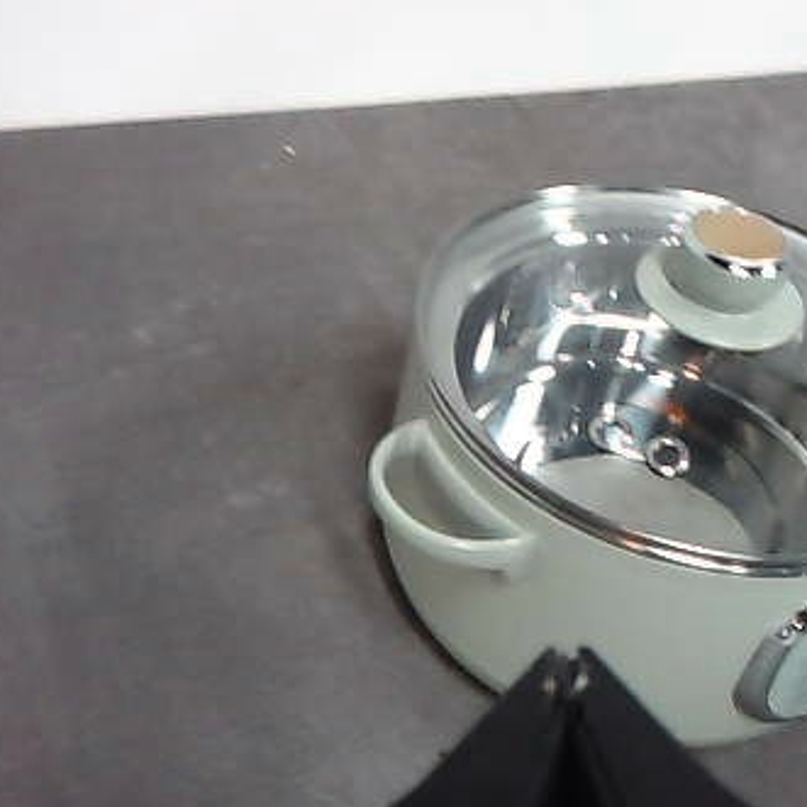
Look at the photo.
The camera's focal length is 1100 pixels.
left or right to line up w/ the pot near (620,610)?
right
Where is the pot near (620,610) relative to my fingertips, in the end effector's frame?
right: 1.9 centimetres, down: 11.6 centimetres, forward: 23.5 centimetres
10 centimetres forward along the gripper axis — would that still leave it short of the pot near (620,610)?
yes
